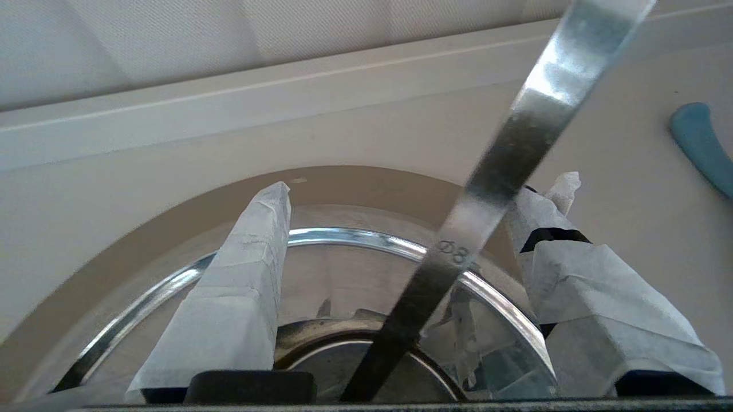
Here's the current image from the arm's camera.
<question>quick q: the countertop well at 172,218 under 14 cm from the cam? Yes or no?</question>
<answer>no</answer>
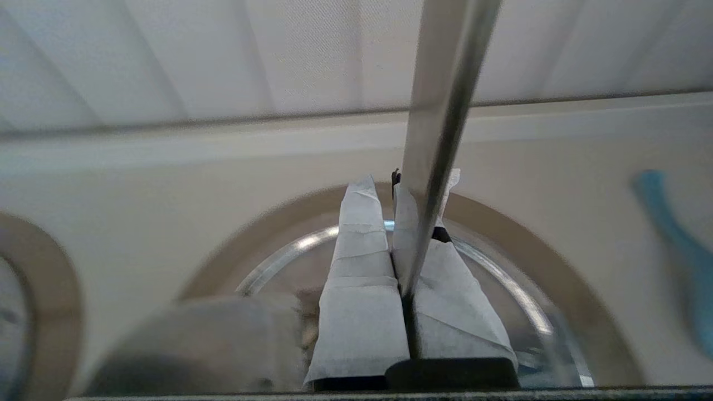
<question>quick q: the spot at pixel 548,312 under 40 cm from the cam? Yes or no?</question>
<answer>yes</answer>
